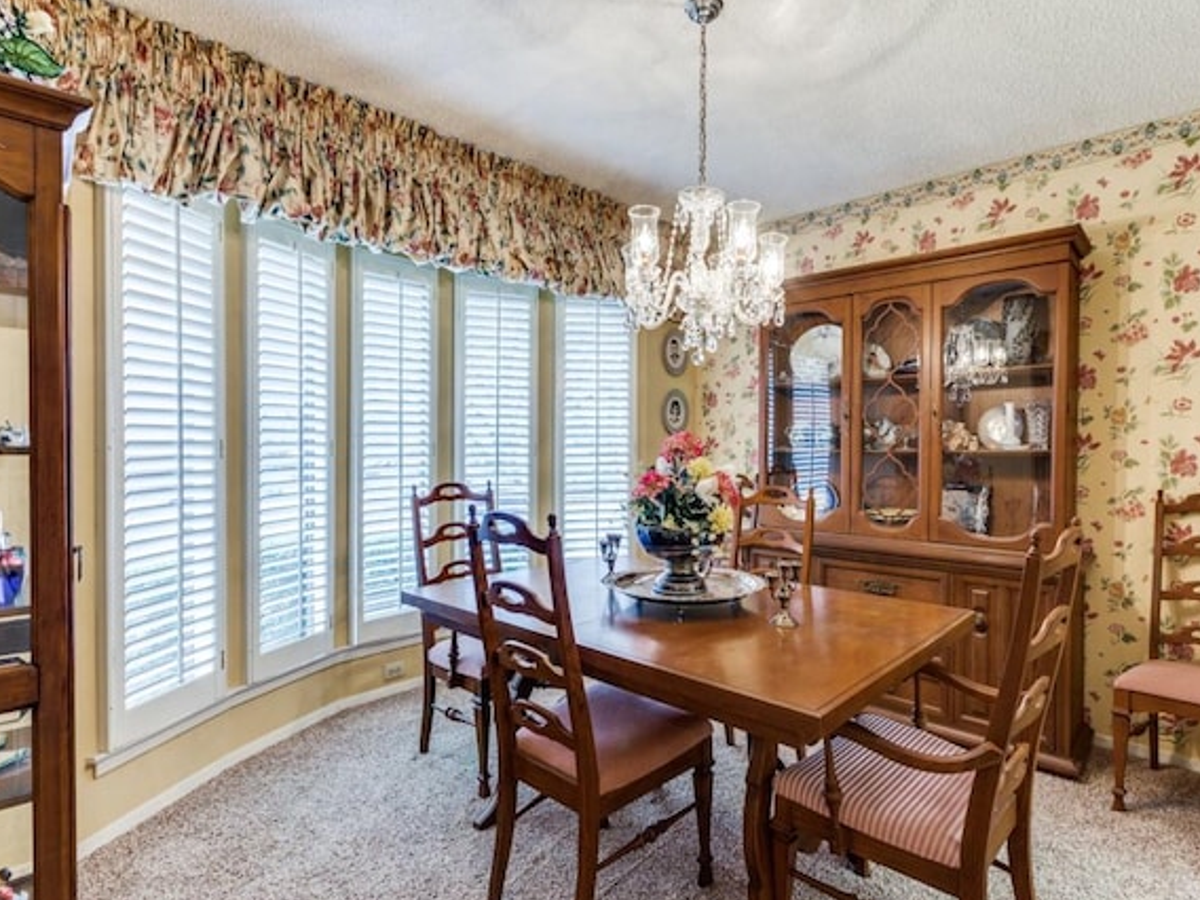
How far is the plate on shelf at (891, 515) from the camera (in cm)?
306.6
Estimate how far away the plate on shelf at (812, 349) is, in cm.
343.0
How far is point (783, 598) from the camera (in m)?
1.869
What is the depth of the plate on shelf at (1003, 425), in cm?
290.7
